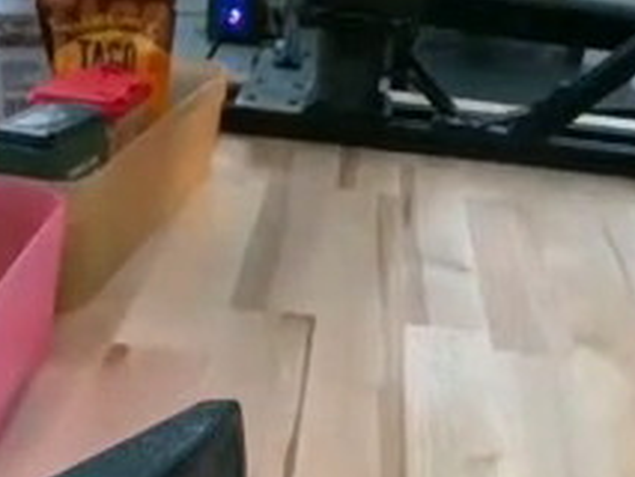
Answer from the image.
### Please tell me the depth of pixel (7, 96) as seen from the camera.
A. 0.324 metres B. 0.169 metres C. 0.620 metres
C. 0.620 metres

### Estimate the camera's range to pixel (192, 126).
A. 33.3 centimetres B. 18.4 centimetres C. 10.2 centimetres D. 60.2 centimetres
D. 60.2 centimetres

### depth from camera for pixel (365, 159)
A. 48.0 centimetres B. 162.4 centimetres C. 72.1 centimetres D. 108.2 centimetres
C. 72.1 centimetres

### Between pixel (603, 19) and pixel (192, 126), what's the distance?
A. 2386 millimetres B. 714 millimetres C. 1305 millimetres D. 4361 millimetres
B. 714 millimetres

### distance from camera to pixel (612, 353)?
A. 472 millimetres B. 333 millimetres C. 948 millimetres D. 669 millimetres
A. 472 millimetres

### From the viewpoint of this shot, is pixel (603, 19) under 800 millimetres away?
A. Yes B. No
B. No

